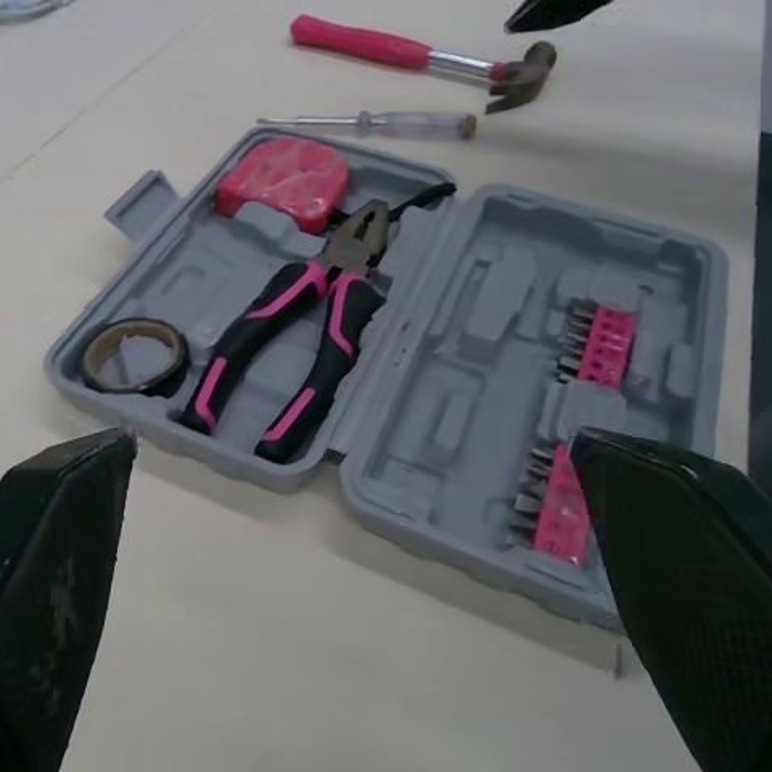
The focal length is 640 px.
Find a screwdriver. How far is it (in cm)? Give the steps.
Position in the image: (388, 124)
Opposite edges: (258, 119), (475, 127)
Size in pixels = sqrt((475 - 258)**2 + (127 - 119)**2) = 217 px
Physical size ~ 13.2 cm
Depth = focal length * physical size / size in pixels = 640 * 13.2 / 217 = 38.9 cm
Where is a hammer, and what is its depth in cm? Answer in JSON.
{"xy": [517, 81], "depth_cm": 39.2}
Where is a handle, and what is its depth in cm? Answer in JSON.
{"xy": [353, 304], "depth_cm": 26.8}
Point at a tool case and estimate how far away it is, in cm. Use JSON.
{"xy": [446, 402], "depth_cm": 24.8}
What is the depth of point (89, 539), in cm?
8.0
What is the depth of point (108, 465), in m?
0.088
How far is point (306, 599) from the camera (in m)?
0.208
